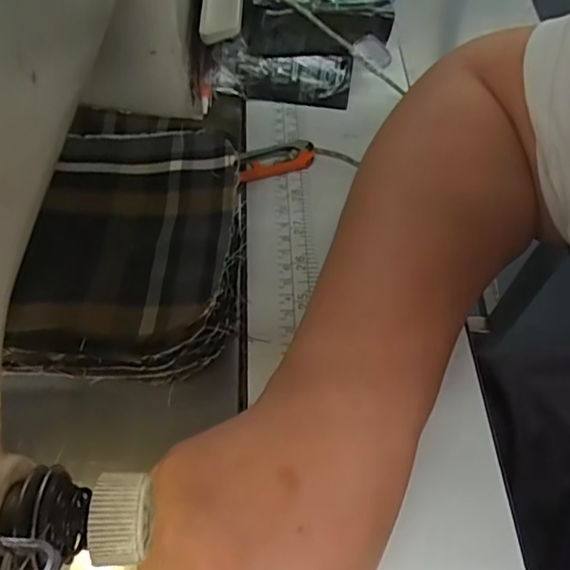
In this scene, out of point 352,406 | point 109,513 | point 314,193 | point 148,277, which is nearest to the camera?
point 109,513

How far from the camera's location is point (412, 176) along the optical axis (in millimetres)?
262

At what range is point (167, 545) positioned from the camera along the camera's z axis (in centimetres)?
18.4

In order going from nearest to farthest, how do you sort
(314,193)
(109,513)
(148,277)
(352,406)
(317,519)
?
(109,513) → (317,519) → (352,406) → (148,277) → (314,193)

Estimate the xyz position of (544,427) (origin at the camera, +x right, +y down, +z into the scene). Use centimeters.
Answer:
(19.2, 10.5, 41.6)

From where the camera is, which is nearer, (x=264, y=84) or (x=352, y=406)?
(x=352, y=406)

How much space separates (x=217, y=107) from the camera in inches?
14.86

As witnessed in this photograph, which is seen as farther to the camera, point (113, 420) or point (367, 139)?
point (367, 139)

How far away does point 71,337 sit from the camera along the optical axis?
23.1 cm

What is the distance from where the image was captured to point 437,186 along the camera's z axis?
0.843 ft

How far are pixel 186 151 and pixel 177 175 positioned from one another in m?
0.013

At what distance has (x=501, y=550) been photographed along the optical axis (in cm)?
24.7

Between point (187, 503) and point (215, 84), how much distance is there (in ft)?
0.890

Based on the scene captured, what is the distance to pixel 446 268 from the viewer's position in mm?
242

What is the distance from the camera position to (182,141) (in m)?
0.284

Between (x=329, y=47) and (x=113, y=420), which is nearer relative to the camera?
(x=113, y=420)

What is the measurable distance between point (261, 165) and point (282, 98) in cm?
6.4

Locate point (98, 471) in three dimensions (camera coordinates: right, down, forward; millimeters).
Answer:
(-85, 84, 254)

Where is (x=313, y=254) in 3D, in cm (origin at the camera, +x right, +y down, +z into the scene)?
(1.6, -1.7, 31.7)

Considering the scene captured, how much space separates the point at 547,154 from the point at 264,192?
0.511 feet

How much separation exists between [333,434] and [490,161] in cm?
14.6

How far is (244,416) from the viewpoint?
21.0 centimetres

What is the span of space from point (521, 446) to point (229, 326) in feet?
0.855
